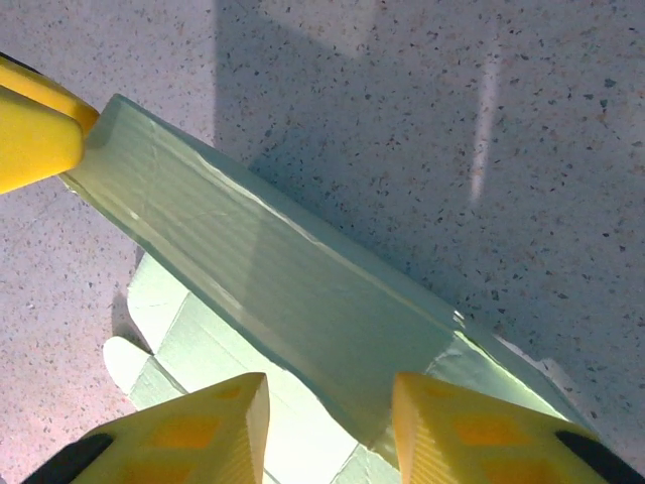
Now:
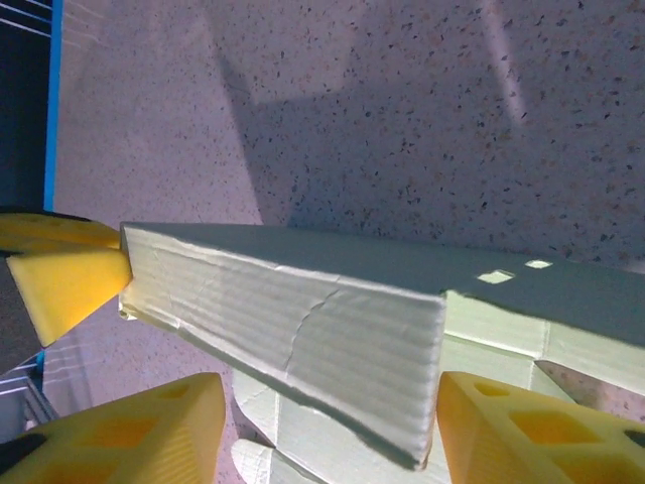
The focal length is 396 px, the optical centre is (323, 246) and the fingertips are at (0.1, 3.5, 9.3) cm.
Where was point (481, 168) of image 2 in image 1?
[448, 189]
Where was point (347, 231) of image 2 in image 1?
[311, 195]
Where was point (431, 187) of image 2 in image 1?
[402, 187]
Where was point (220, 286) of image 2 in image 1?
[232, 224]
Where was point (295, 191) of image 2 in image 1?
[268, 136]
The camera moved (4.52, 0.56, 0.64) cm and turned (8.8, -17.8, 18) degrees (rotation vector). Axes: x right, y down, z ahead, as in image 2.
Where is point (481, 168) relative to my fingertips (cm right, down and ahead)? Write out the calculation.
Same point in image 1: (448, 189)
Lens distortion: small
Corrected for the turn = (448, 189) rotated by (-8.8, 17.8, -18) degrees = (578, 184)
Parallax in x = 578 - 481 = 97 px
Pixels from centre = 578 - 323 = 255 px
Depth = (focal length · move right - pixels from centre · move ahead) / parallax = (396 · 4.52 - 255 · 0.64) / 97 = (1789.92 - 163.2) / 97 = 1626.72 / 97 = 16.8 cm
Right of the camera = (x - centre x) · depth / focal length = (481 - 323) · 16.8 / 396 = 6.7 cm
Down from the camera = (y - centre y) · depth / focal length = (168 - 246) · 16.8 / 396 = -3.3 cm
From the fingertips = (right, down, depth) - fingertips = (6.7, -3.3, 16.8) - (0.1, 3.5, 9.3) = (6.6, -6.8, 7.5) cm
Would the fingertips close on that exact spot? no
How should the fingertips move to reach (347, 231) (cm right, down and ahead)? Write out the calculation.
Same point in image 1: (311, 195)
Lens distortion: small
Corrected for the turn = (311, 195) rotated by (-8.8, 17.8, -18) degrees = (429, 242)
Parallax in x = 429 - 347 = 82 px
Pixels from centre = 429 - 323 = 106 px
Depth = (focal length · move right - pixels from centre · move ahead) / parallax = (396 · 4.52 - 106 · 0.64) / 82 = (1789.92 - 67.84) / 82 = 1722.08 / 82 = 21.0 cm
Right of the camera = (x - centre x) · depth / focal length = (347 - 323) · 21.0 / 396 = 1.3 cm
Down from the camera = (y - centre y) · depth / focal length = (231 - 246) · 21.0 / 396 = -0.8 cm
From the fingertips = (right, down, depth) - fingertips = (1.3, -0.8, 21.0) - (0.1, 3.5, 9.3) = (1.2, -4.3, 11.7) cm
Would the fingertips close on that exact spot? no
